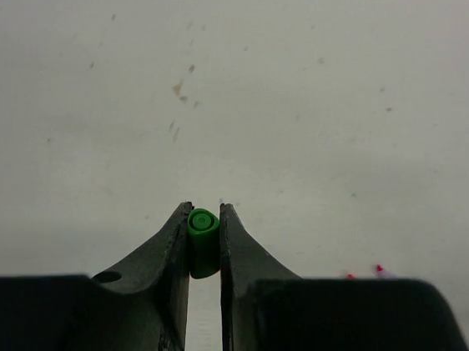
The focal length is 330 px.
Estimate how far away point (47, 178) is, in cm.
31.4
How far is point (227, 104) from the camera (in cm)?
36.8
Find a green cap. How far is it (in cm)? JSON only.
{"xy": [203, 223], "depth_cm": 11.7}
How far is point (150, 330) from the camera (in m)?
0.05
